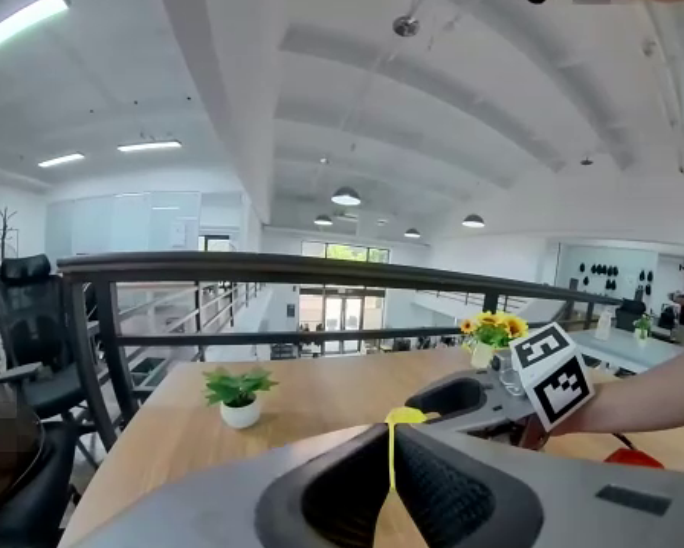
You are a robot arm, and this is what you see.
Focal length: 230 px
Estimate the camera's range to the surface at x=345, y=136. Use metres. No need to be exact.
Roughly 4.31 m.
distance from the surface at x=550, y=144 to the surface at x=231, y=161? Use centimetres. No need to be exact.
Roughly 510 cm.
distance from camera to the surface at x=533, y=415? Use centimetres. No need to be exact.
Roughly 14 cm.
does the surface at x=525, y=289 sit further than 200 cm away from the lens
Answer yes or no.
No.
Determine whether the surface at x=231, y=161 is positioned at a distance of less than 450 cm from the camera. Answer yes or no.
Yes.
